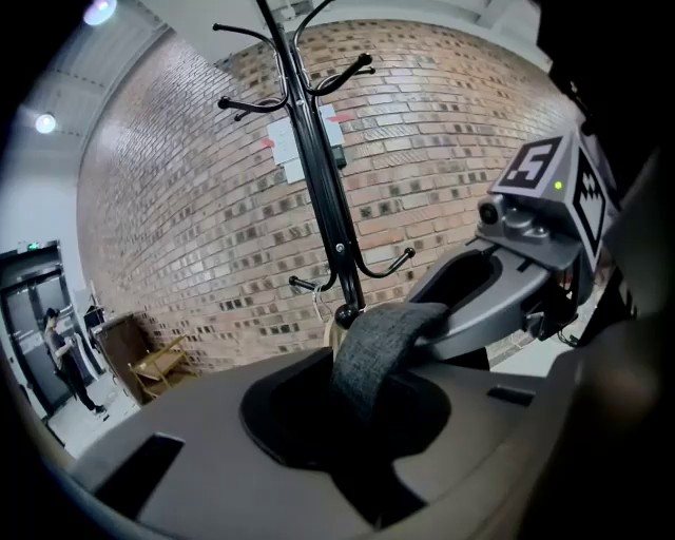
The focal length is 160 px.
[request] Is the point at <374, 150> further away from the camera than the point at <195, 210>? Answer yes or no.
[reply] No
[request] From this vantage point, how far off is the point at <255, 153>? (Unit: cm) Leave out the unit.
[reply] 54.3
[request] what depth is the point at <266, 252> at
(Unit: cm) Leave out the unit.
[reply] 64.3
